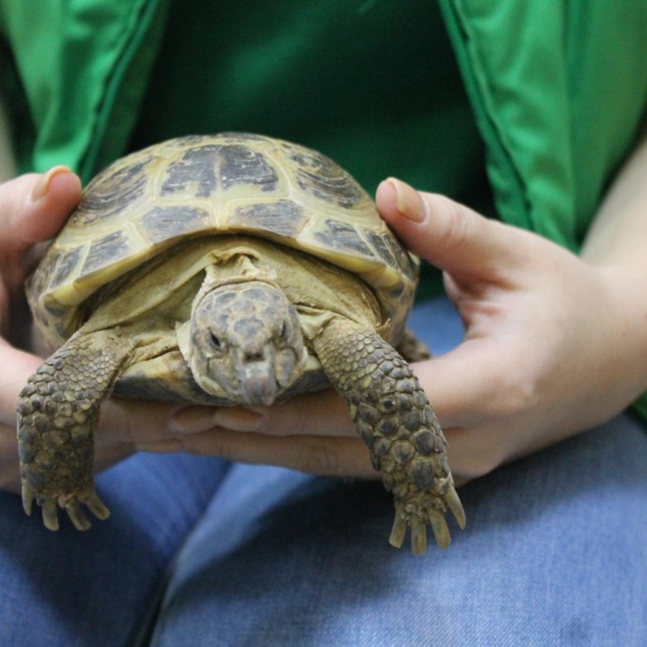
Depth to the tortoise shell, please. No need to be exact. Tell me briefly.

0.41 m or so.

